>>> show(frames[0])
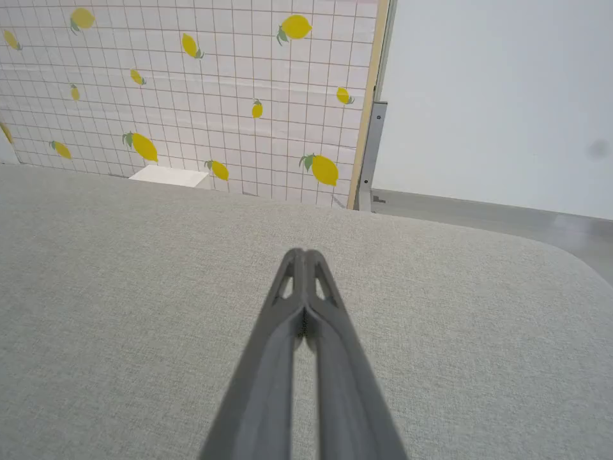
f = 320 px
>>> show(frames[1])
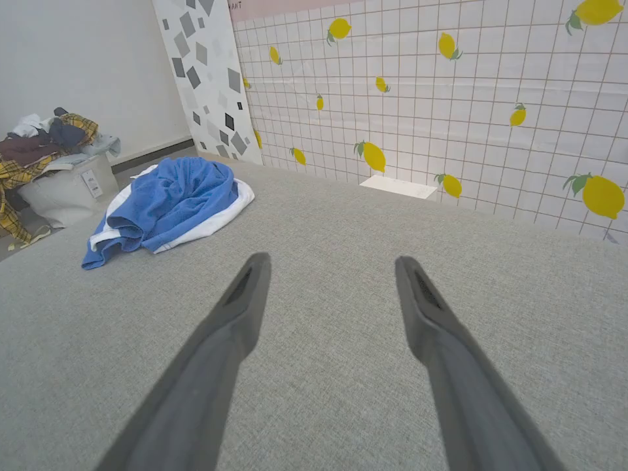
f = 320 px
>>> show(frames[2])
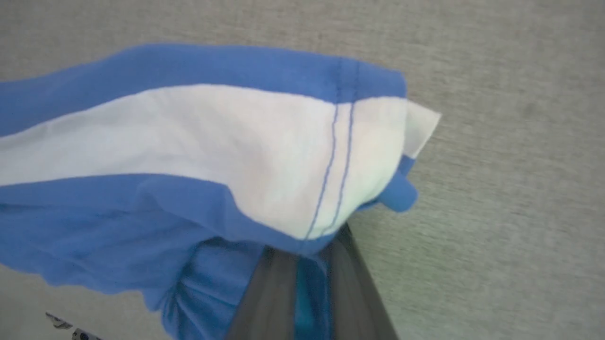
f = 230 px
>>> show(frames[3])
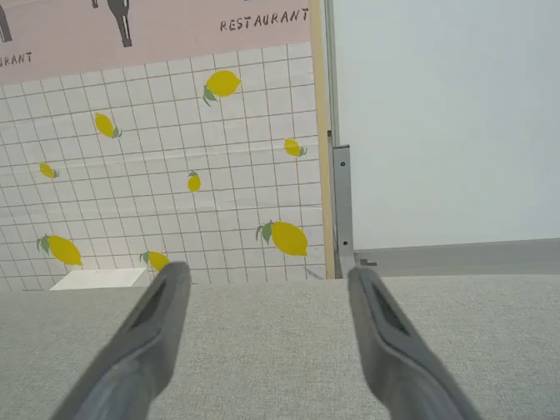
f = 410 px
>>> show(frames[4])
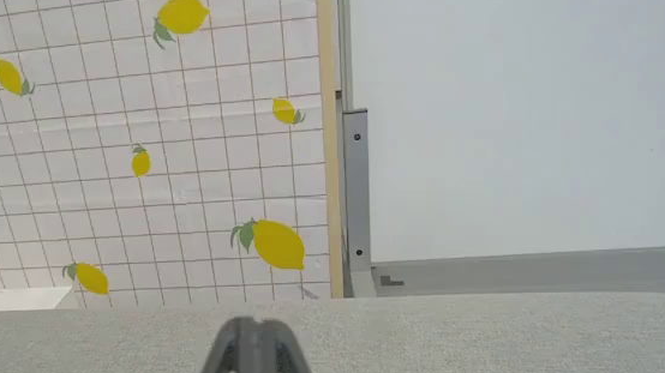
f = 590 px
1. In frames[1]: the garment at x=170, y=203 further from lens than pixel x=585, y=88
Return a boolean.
false
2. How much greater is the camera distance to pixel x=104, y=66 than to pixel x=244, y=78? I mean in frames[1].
approx. 0.447 metres
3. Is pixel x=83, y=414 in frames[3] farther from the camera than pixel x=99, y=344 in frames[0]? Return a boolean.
false
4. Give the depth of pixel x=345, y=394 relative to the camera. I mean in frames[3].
approx. 0.277 metres
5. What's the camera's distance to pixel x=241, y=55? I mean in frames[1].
approx. 1.161 metres
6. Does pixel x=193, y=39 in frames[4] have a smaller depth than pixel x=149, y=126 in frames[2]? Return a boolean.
false
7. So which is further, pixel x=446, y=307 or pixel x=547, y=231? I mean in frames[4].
pixel x=547, y=231
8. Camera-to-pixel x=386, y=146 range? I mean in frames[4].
approx. 1.057 metres
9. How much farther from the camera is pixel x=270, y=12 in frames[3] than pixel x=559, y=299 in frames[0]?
0.471 metres
